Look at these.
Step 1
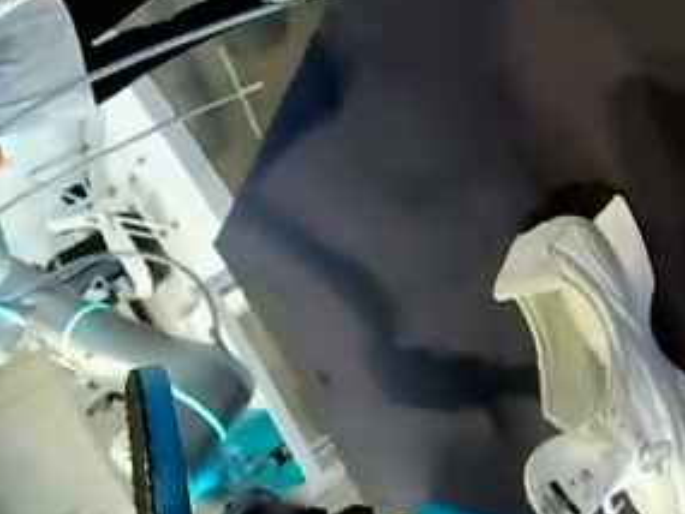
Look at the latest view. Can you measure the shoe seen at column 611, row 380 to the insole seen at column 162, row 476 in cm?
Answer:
29.7cm
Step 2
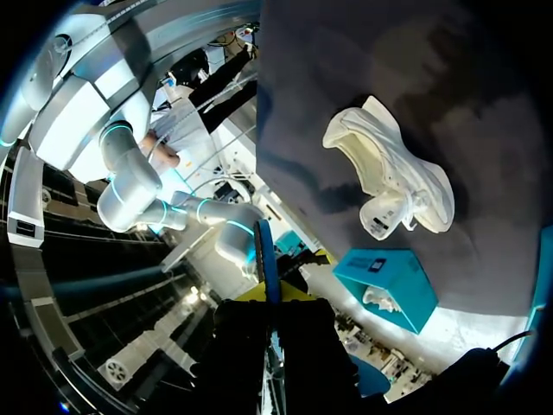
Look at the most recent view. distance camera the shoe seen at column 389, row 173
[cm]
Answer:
That's 21.0cm.
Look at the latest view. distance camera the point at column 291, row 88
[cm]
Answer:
About 36.5cm from the camera.
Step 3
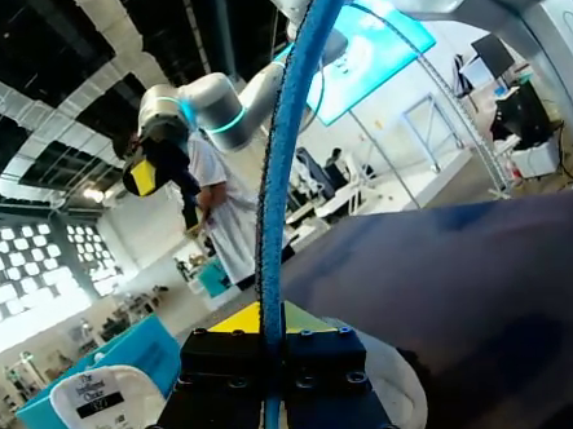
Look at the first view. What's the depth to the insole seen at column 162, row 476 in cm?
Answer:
8.9cm.
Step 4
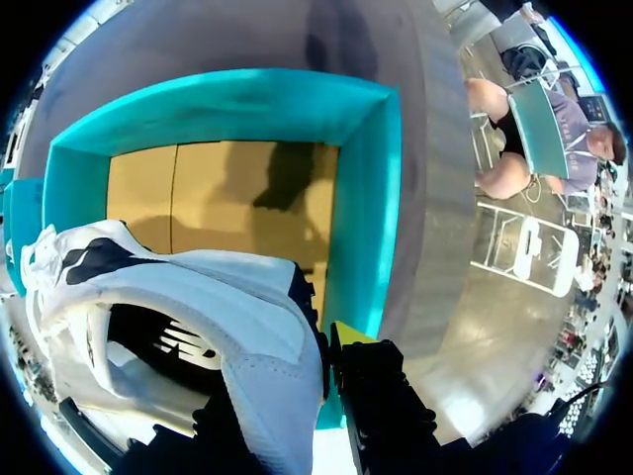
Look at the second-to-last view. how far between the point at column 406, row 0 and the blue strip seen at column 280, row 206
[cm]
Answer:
About 59.3cm.
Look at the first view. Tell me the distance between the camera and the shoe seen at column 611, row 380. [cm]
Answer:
The shoe seen at column 611, row 380 sits about 29.2cm away.
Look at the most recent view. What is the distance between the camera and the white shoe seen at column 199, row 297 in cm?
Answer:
That's 7.2cm.
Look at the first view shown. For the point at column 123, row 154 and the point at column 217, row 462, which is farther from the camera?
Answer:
Probably the point at column 123, row 154.
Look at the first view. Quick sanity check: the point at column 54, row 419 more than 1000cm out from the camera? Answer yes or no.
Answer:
No
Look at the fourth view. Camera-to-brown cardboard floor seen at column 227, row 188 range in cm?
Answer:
22.8cm from the camera.
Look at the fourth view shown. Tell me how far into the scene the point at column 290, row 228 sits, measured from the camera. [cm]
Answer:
The point at column 290, row 228 sits about 24.5cm away.
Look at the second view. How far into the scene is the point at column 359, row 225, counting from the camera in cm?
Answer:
Maybe 57.0cm.
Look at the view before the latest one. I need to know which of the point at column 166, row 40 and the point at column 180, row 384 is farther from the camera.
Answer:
The point at column 166, row 40 is further away.
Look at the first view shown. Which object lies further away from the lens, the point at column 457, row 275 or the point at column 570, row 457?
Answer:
the point at column 457, row 275
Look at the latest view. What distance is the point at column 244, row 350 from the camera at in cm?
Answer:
That's 6.4cm.
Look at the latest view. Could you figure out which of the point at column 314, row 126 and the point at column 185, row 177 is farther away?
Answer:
The point at column 185, row 177 is deeper.
